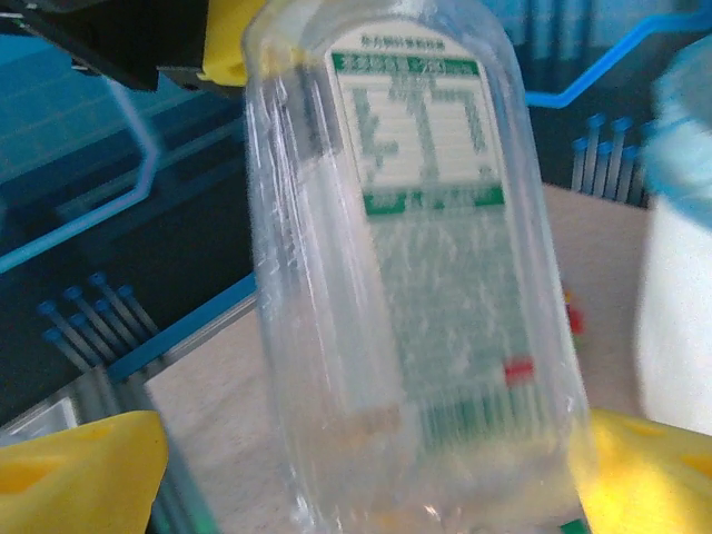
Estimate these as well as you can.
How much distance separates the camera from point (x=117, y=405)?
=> The photo places point (x=117, y=405) at a depth of 60.6 cm.
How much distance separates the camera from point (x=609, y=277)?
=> The photo places point (x=609, y=277) at a depth of 56.6 cm.
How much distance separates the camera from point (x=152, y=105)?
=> The photo places point (x=152, y=105) at a depth of 58.8 cm.
